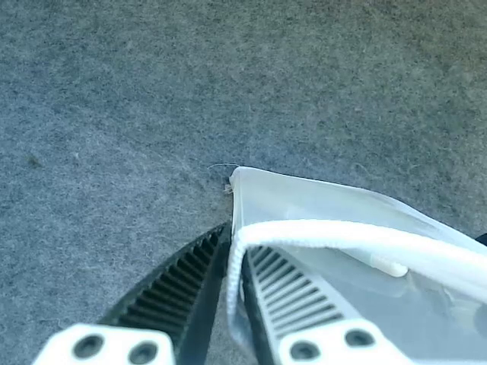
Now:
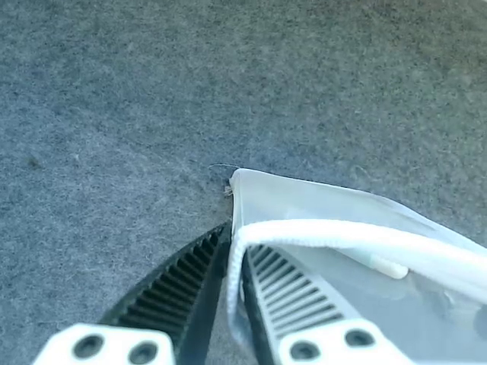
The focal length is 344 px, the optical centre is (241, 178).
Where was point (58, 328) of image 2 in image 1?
[59, 326]
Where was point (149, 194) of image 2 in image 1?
[149, 192]
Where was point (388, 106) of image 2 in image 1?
[388, 104]
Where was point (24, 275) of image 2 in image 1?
[25, 273]
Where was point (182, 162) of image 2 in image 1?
[182, 160]
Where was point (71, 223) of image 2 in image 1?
[72, 221]
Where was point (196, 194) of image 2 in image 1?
[196, 192]
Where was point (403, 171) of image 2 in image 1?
[403, 169]
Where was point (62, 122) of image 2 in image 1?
[61, 121]
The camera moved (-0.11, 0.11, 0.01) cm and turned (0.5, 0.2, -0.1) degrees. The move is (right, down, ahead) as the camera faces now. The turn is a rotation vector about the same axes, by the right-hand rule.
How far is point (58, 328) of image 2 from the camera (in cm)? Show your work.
Same point in image 1: (59, 326)
Lens distortion: small
Without the rotation = (59, 326) rotated by (-0.5, -0.2, 0.1) degrees = (57, 330)
Parallax in y = 330 - 328 = 2 px, too small to triangulate
Depth ≈ 25.6 cm
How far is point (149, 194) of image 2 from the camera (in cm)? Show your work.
Same point in image 1: (149, 192)
Lens distortion: small
Without the rotation = (149, 192) rotated by (-0.5, -0.2, 0.1) degrees = (148, 195)
Parallax in x = 148 - 149 = -1 px, too small to triangulate
Depth ≈ 28.8 cm
